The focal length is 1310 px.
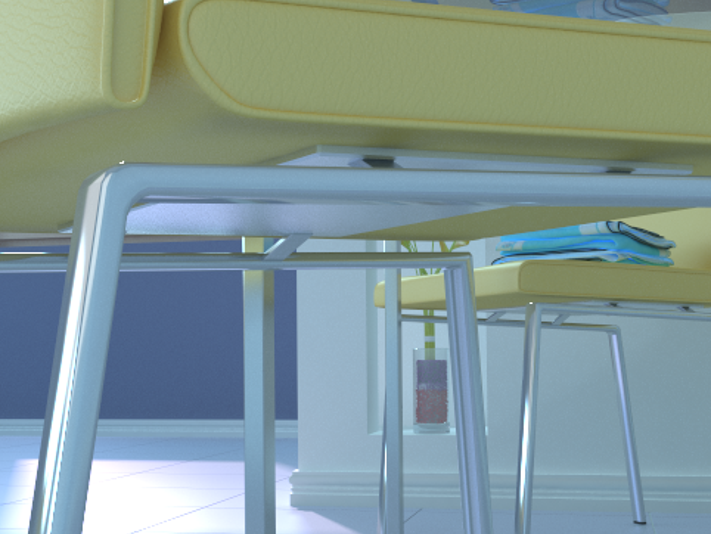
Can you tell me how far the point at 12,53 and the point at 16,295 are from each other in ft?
15.1

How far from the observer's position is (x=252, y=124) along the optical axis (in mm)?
412

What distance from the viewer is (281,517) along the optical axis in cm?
219

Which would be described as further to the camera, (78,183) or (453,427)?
(453,427)

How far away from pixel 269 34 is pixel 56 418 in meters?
0.13

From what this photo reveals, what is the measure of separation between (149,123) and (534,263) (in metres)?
1.19

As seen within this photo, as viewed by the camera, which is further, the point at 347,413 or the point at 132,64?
the point at 347,413

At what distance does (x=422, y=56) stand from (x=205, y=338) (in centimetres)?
434

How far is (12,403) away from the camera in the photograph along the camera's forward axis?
484 centimetres

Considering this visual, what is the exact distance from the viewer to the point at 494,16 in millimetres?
446

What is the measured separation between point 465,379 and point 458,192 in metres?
0.45

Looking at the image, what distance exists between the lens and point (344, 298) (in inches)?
94.0

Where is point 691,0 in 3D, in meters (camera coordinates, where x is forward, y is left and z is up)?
(1.20, -0.30, 0.24)

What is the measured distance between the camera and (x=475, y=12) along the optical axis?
1.46 feet

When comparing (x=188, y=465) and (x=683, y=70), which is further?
(x=188, y=465)

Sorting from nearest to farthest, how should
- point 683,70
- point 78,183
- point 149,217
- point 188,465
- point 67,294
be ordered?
point 67,294 → point 683,70 → point 78,183 → point 149,217 → point 188,465

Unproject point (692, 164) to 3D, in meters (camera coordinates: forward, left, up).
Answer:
(0.55, -0.14, 0.04)

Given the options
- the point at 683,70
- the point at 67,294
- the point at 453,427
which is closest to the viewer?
the point at 67,294

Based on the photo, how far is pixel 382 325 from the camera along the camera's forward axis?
2.73m

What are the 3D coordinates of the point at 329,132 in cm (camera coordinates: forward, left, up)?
(43, 1, 4)

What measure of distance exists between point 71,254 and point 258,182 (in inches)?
2.4

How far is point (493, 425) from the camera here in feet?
7.62

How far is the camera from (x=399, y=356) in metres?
1.57
